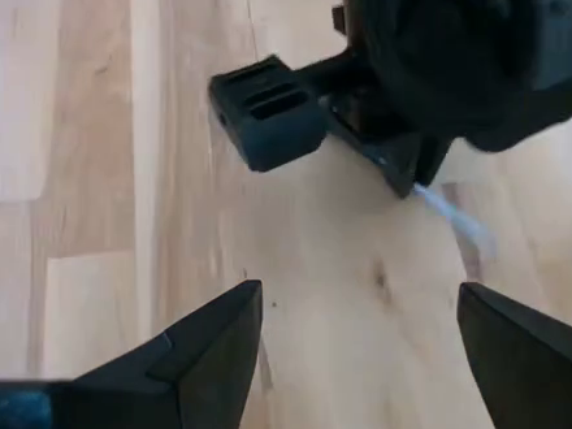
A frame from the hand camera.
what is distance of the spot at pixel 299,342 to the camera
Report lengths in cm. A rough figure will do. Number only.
21
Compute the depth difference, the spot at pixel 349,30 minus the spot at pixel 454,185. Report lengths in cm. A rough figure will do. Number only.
-8
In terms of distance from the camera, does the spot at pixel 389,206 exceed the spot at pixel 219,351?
Yep.
